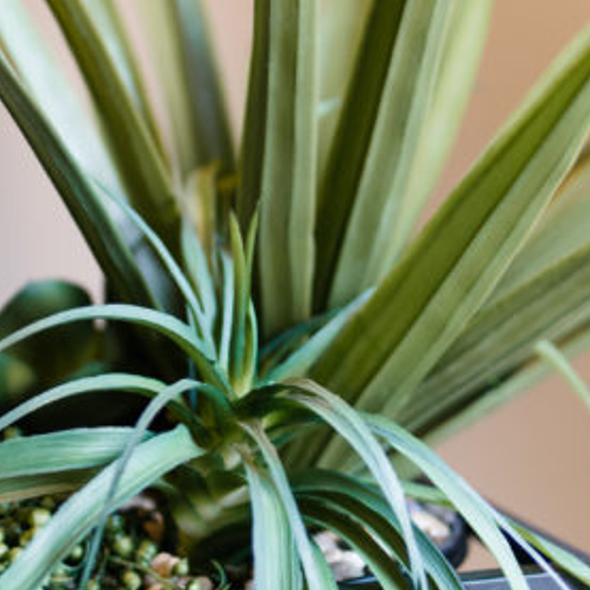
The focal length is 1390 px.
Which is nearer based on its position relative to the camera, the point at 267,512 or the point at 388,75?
the point at 267,512

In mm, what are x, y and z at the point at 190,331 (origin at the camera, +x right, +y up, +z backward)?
(-41, -14, -546)

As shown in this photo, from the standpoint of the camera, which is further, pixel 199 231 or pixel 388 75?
pixel 199 231

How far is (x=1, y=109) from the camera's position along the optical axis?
3.42 ft

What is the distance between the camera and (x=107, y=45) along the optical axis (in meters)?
0.68

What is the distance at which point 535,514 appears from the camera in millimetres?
1058

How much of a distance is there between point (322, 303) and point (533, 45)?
41 cm

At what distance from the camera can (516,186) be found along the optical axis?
559 mm

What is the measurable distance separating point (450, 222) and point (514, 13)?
0.49 metres

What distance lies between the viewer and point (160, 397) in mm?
492

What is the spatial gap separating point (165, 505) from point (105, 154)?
0.19m

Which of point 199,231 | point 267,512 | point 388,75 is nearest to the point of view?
point 267,512

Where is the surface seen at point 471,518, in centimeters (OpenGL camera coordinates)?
(7, -8, -51)

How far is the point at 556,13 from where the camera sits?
3.30 feet

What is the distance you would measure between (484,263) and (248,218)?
13cm

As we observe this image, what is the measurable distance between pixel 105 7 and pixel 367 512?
0.39 meters

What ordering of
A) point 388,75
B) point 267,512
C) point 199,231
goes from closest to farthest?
point 267,512 → point 388,75 → point 199,231

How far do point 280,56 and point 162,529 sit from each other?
0.76ft

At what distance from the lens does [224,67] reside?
1069 millimetres

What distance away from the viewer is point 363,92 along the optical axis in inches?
24.4

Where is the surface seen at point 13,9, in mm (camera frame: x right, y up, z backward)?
(-149, 151, -739)

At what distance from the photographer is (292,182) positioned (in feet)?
2.06
